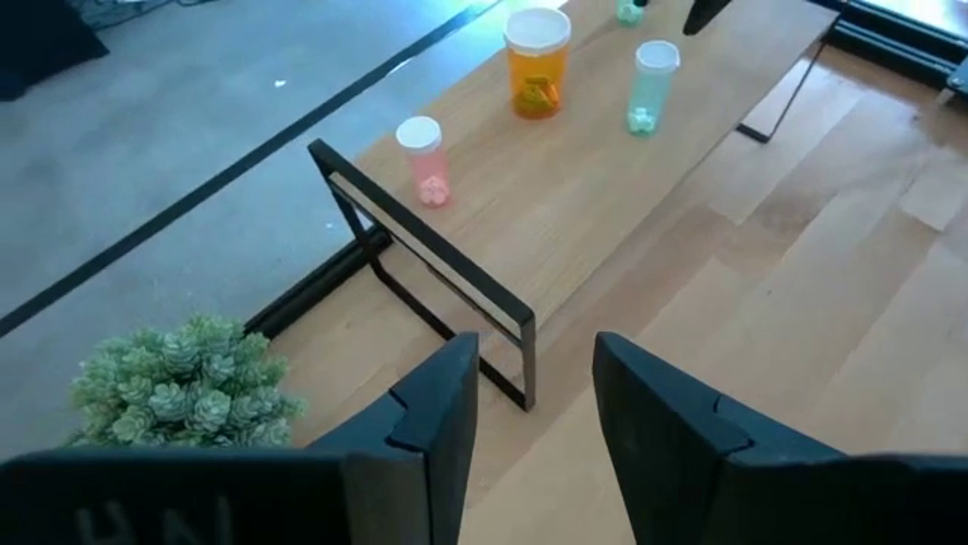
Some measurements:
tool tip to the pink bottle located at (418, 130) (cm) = 21.7
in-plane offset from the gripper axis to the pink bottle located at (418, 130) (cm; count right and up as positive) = (-5.2, 3.8)
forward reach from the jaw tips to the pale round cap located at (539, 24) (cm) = 27.0
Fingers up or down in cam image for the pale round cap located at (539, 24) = up
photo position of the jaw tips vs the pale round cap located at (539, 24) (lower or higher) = lower
